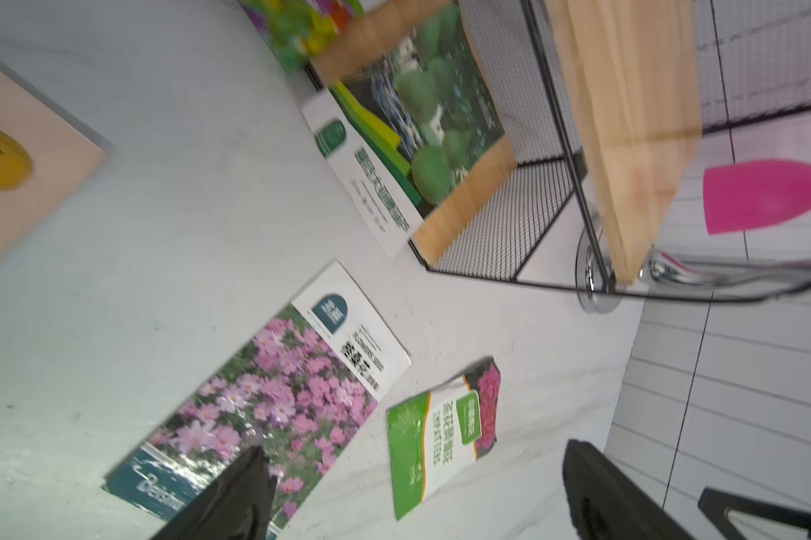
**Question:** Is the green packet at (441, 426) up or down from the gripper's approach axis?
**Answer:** down

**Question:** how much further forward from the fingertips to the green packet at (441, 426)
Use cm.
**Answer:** 17.4

